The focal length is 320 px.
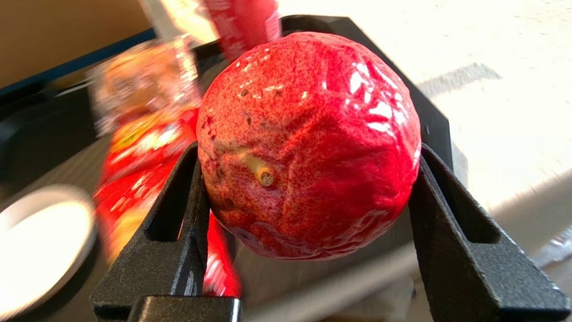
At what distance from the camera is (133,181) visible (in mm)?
259

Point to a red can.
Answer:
[241,7]

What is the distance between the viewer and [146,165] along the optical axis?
26.7 centimetres

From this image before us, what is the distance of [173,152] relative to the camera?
269 millimetres

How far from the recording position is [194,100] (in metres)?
0.316

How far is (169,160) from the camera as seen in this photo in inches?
10.44

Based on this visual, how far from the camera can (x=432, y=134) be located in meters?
0.241

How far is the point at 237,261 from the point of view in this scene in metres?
0.224

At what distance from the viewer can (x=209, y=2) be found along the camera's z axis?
0.993ft

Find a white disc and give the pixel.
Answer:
(24, 245)
